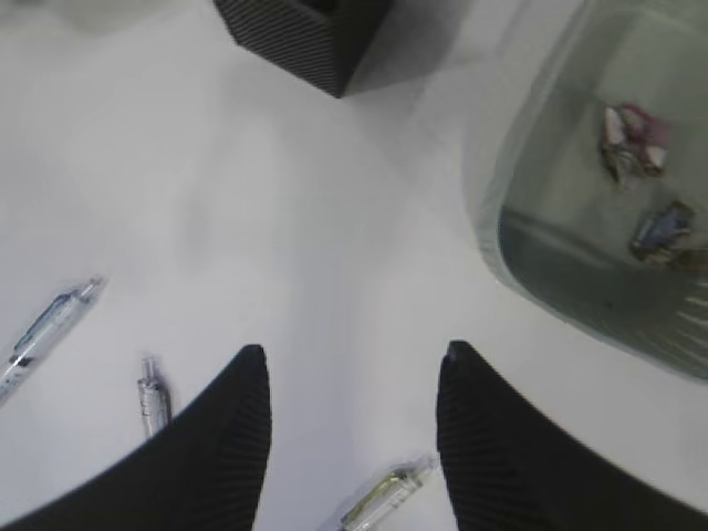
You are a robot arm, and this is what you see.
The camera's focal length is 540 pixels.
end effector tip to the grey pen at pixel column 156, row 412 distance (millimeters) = 227
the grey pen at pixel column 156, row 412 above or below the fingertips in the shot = below
